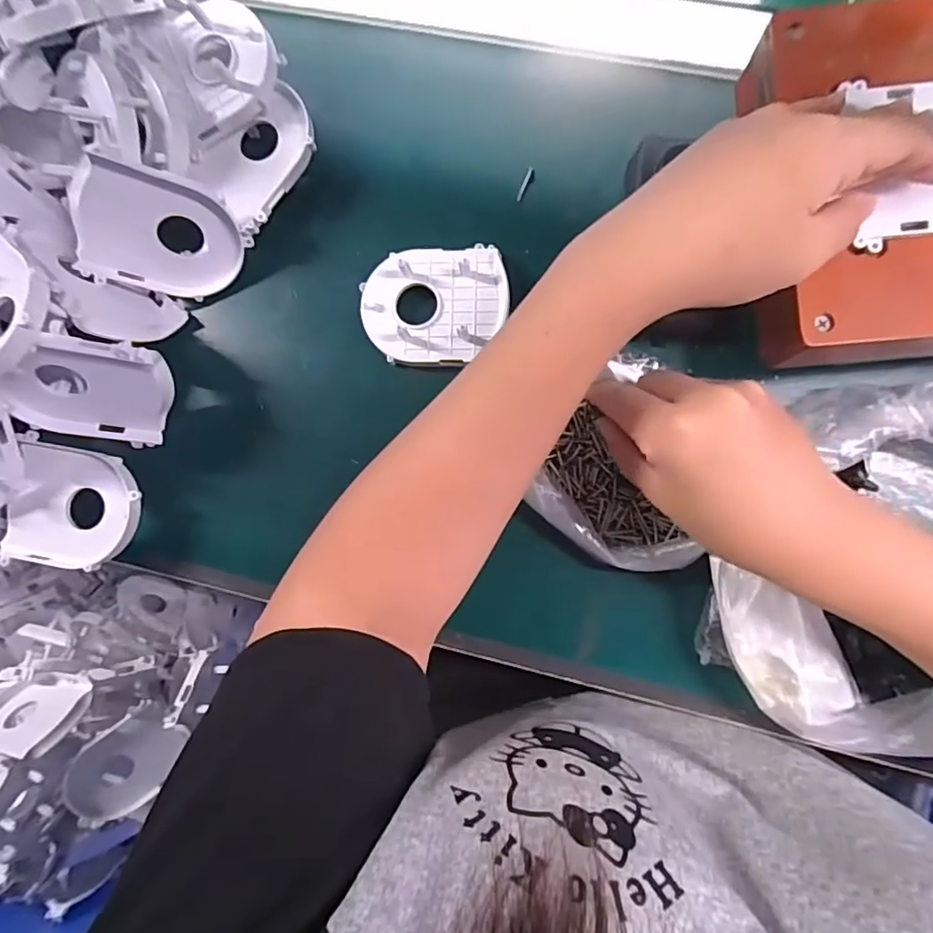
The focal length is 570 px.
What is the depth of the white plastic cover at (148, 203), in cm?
30.9
